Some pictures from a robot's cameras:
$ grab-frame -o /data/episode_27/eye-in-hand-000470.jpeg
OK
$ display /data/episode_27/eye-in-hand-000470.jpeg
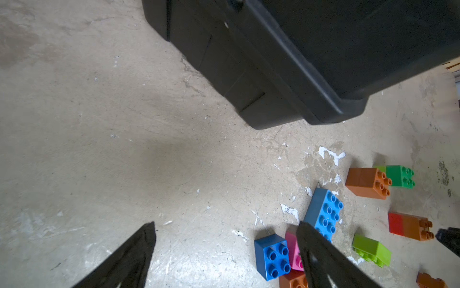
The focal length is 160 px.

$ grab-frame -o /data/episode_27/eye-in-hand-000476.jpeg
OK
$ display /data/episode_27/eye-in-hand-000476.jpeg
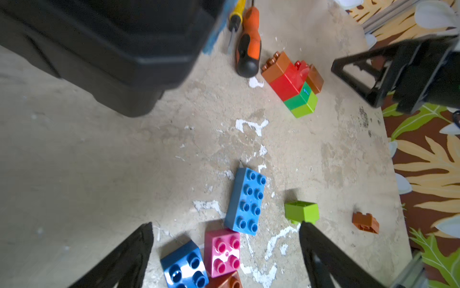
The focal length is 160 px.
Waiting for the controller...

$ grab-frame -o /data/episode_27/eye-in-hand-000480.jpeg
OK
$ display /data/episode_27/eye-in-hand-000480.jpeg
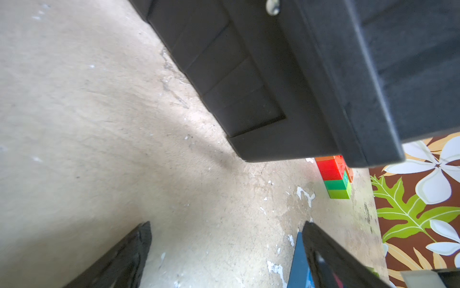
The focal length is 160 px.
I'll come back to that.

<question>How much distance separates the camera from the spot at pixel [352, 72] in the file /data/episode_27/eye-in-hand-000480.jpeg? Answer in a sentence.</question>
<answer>The spot at pixel [352, 72] in the file /data/episode_27/eye-in-hand-000480.jpeg lies at roughly 0.067 meters from the camera.</answer>
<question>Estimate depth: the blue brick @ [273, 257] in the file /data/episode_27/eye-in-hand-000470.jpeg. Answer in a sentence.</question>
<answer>As far as I can tell, the blue brick @ [273, 257] in the file /data/episode_27/eye-in-hand-000470.jpeg is 0.172 meters from the camera.</answer>
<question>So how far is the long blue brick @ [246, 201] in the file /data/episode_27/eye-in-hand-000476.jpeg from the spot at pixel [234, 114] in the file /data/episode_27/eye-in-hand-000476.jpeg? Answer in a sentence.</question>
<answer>The long blue brick @ [246, 201] in the file /data/episode_27/eye-in-hand-000476.jpeg and the spot at pixel [234, 114] in the file /data/episode_27/eye-in-hand-000476.jpeg are 0.102 meters apart.</answer>
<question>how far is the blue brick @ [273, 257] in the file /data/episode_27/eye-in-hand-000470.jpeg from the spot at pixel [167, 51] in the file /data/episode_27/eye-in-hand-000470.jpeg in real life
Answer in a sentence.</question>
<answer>The spot at pixel [167, 51] in the file /data/episode_27/eye-in-hand-000470.jpeg and the blue brick @ [273, 257] in the file /data/episode_27/eye-in-hand-000470.jpeg sit about 0.240 meters from each other.</answer>
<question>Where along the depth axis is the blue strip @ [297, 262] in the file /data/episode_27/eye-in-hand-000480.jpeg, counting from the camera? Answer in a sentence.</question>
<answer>From where the picture was taken, the blue strip @ [297, 262] in the file /data/episode_27/eye-in-hand-000480.jpeg is about 0.184 meters away.</answer>
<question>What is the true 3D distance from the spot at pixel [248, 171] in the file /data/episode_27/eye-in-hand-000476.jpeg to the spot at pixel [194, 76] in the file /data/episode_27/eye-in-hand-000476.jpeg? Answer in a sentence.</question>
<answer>The straight-line distance between the spot at pixel [248, 171] in the file /data/episode_27/eye-in-hand-000476.jpeg and the spot at pixel [194, 76] in the file /data/episode_27/eye-in-hand-000476.jpeg is 0.122 meters.</answer>
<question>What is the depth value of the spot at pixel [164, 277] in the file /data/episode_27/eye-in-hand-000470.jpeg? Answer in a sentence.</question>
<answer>As far as I can tell, the spot at pixel [164, 277] in the file /data/episode_27/eye-in-hand-000470.jpeg is 0.150 meters from the camera.</answer>
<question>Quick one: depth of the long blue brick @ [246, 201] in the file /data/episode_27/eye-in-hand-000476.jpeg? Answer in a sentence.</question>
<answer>The long blue brick @ [246, 201] in the file /data/episode_27/eye-in-hand-000476.jpeg lies at roughly 0.179 meters from the camera.</answer>
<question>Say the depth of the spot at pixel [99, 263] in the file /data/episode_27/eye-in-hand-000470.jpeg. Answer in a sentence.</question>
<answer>In camera coordinates, the spot at pixel [99, 263] in the file /data/episode_27/eye-in-hand-000470.jpeg has a depth of 0.134 meters.</answer>
